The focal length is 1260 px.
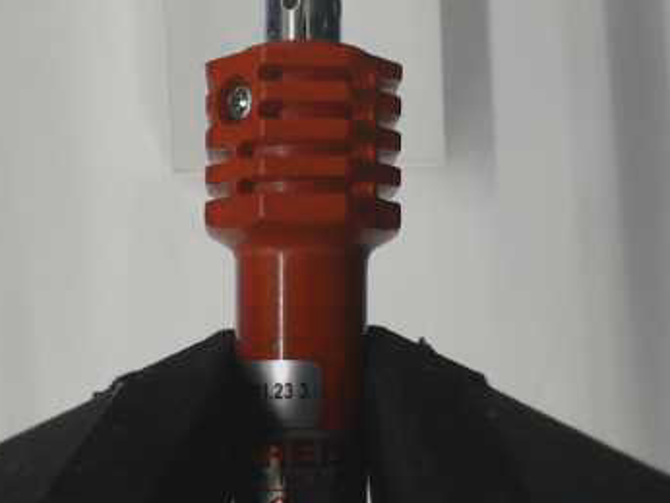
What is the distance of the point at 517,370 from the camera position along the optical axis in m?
0.274

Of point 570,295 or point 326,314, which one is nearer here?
point 326,314

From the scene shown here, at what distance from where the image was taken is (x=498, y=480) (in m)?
0.092

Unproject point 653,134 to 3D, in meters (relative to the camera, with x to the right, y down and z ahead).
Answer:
(0.069, -0.025, 0.276)

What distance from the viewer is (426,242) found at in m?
0.272

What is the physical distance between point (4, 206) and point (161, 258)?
1.36 inches

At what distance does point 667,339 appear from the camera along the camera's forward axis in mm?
276

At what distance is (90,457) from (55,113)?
0.177 meters

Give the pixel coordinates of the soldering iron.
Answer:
(299, 153)

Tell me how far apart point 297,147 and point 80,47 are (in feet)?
0.422

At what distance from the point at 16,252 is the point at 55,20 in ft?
0.162

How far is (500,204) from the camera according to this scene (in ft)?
0.895

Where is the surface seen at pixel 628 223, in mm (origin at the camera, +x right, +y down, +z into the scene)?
(64, -6, 275)

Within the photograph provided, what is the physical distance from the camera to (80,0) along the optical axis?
0.869 ft

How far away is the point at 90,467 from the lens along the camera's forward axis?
95mm

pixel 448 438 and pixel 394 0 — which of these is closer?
pixel 448 438

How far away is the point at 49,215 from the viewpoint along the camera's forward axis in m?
0.265

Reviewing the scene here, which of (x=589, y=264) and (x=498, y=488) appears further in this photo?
(x=589, y=264)
